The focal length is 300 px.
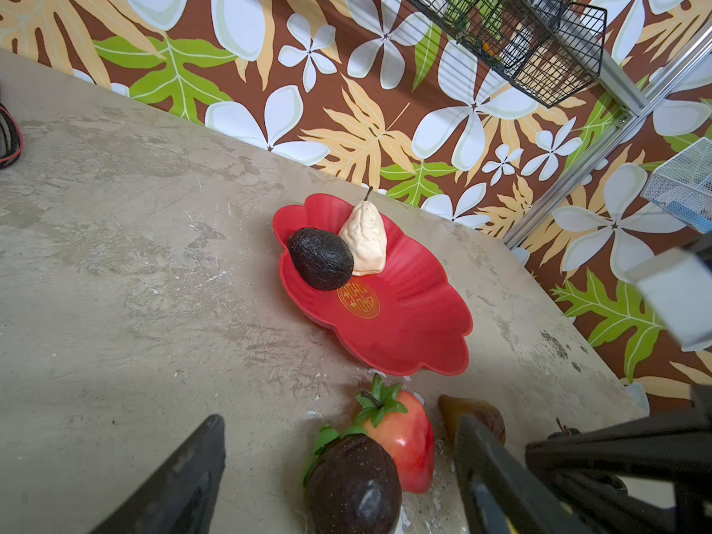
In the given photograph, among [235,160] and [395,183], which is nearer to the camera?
[235,160]

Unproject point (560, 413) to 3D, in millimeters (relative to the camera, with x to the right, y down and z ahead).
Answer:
(279, 187, 426)

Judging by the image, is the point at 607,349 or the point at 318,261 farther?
the point at 607,349

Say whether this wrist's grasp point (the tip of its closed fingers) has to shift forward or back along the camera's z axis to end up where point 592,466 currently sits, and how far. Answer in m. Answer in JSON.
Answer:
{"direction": "forward", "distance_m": 0.058}

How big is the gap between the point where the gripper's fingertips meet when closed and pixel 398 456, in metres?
0.144

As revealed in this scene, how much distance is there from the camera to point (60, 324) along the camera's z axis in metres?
0.193

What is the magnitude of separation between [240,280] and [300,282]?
2.36 inches

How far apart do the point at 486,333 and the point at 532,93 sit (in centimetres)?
37.1

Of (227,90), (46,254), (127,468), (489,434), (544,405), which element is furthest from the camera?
(227,90)

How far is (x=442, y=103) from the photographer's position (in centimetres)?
59.7

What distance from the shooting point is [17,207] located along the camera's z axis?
229 millimetres

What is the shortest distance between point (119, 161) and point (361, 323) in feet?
1.055

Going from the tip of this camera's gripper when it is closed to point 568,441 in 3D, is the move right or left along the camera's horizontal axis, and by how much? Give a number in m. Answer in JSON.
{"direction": "right", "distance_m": 0.119}

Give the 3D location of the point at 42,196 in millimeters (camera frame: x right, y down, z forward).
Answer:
(-274, -58, 247)

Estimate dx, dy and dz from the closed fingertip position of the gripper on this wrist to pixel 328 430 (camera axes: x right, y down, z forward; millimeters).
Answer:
(-14, 56, 115)

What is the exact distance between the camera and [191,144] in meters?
0.415

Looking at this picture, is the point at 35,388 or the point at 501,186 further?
the point at 501,186

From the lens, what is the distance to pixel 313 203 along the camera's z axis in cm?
37.0

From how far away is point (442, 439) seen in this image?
0.294 metres

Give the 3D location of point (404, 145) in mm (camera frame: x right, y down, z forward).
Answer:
(100, -240, 635)

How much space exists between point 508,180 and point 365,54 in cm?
47.5

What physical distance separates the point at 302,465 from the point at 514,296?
558mm

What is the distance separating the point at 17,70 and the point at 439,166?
69.5cm

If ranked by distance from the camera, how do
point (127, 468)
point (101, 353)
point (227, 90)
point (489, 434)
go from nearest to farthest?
point (489, 434), point (127, 468), point (101, 353), point (227, 90)

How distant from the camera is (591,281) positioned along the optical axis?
74.1 centimetres

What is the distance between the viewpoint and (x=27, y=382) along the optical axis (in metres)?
0.166

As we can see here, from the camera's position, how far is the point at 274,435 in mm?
218
